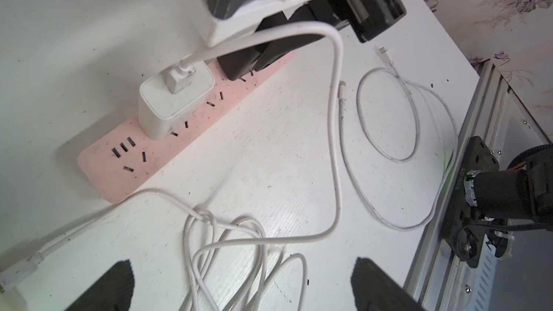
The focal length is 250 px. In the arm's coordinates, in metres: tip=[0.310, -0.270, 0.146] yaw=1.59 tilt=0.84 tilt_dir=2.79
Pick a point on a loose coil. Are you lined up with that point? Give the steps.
Loose coil: at (227, 259)
Where the gripper would land if lowered straight down: (187, 240)
Gap right in the image ≈ 0.038 m
Gap up in the image ≈ -0.017 m
Image right, in the arm's axes = (cos(yaw), sin(yaw)) = (cos(1.59), sin(1.59)) = (-0.019, 1.000)
Image up, in the arm's axes = (-sin(yaw), cos(yaw)) = (-1.000, -0.019)
Move = gap right * image right + gap up * image up = 0.038 * (-0.019, 1.000) + (-0.017) * (-1.000, -0.019) = (0.016, 0.038) m
Goal = tip + move = (0.310, -0.270) + (0.016, 0.038) = (0.326, -0.232) m
Distance to move = sqrt(0.016^2 + 0.038^2) = 0.041 m
Lined up (within 0.02 m)? 0.041 >= 0.02, so no
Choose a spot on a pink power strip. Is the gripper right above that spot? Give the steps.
Pink power strip: at (123, 174)
Where the gripper would land if lowered straight down: (187, 240)
Gap right in the image ≈ -0.054 m
Gap up in the image ≈ 0.047 m
Image right, in the arm's axes = (cos(yaw), sin(yaw)) = (cos(1.59), sin(1.59)) = (-0.019, 1.000)
Image up, in the arm's axes = (-sin(yaw), cos(yaw)) = (-1.000, -0.019)
Move = gap right * image right + gap up * image up = -0.054 * (-0.019, 1.000) + 0.047 * (-1.000, -0.019) = (-0.046, -0.055) m
Goal = tip + move = (0.310, -0.270) + (-0.046, -0.055) = (0.264, -0.325) m
Distance to move = sqrt((-0.046)^2 + (-0.055)^2) = 0.072 m
Lined up (within 0.02 m)? 0.072 >= 0.02, so no
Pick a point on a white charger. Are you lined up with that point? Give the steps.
White charger: at (173, 99)
Where the gripper would land if lowered straight down: (187, 240)
Gap right in the image ≈ -0.027 m
Gap up in the image ≈ 0.083 m
Image right, in the arm's axes = (cos(yaw), sin(yaw)) = (cos(1.59), sin(1.59)) = (-0.019, 1.000)
Image up, in the arm's axes = (-sin(yaw), cos(yaw)) = (-1.000, -0.019)
Move = gap right * image right + gap up * image up = -0.027 * (-0.019, 1.000) + 0.083 * (-1.000, -0.019) = (-0.082, -0.029) m
Goal = tip + move = (0.310, -0.270) + (-0.082, -0.029) = (0.228, -0.299) m
Distance to move = sqrt((-0.082)^2 + (-0.029)^2) = 0.087 m
Lined up (within 0.02 m)? 0.087 >= 0.02, so no
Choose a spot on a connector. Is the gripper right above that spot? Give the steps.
Connector: at (15, 272)
Where the gripper would land if lowered straight down: (187, 240)
Gap right in the image ≈ -0.109 m
Gap up in the image ≈ -0.013 m
Image right, in the arm's axes = (cos(yaw), sin(yaw)) = (cos(1.59), sin(1.59)) = (-0.019, 1.000)
Image up, in the arm's axes = (-sin(yaw), cos(yaw)) = (-1.000, -0.019)
Move = gap right * image right + gap up * image up = -0.109 * (-0.019, 1.000) + (-0.013) * (-1.000, -0.019) = (0.015, -0.109) m
Goal = tip + move = (0.310, -0.270) + (0.015, -0.109) = (0.325, -0.379) m
Distance to move = sqrt(0.015^2 + (-0.109)^2) = 0.110 m
Lined up (within 0.02 m)? 0.110 >= 0.02, so no
